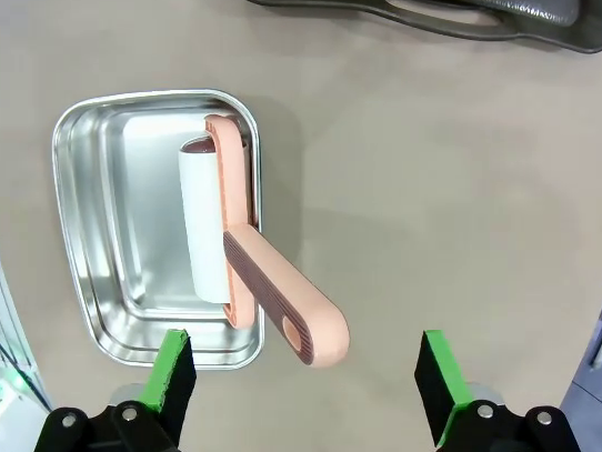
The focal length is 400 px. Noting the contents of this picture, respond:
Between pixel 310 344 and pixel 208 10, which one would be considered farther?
pixel 208 10

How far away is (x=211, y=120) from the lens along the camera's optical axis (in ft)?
0.687

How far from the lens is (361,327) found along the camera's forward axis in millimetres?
324

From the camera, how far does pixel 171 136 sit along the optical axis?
0.262m

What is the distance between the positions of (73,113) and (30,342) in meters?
0.250

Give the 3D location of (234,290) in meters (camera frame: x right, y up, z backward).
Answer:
(-0.041, -0.039, -0.243)

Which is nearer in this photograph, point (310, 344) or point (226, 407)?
point (310, 344)

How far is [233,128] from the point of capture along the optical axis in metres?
0.212

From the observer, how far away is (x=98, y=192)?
262 millimetres

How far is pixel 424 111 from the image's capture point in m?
0.264

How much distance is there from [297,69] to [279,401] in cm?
28.5

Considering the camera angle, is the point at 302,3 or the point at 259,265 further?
the point at 302,3

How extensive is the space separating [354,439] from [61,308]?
1.034 feet

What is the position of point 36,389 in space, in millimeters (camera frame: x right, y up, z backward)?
(-435, -260, -516)

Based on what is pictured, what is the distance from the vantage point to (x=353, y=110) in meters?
0.263

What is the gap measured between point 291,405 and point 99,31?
0.354 meters

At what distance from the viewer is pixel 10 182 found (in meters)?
0.266
